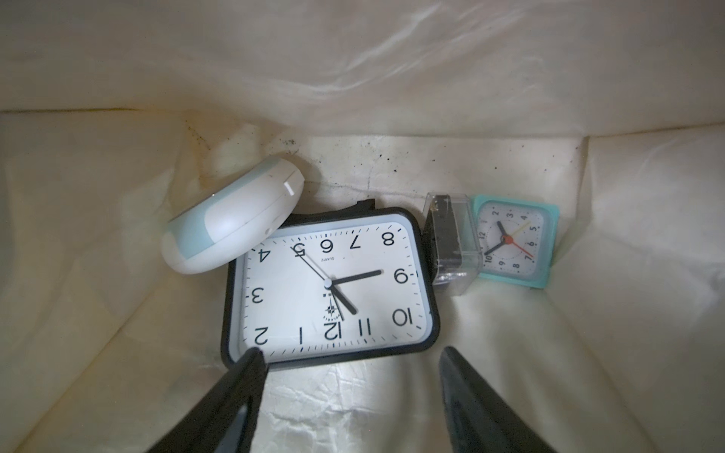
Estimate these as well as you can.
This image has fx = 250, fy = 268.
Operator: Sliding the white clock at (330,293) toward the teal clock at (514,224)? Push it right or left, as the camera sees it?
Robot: right
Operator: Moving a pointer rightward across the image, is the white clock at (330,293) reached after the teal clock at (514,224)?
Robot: no
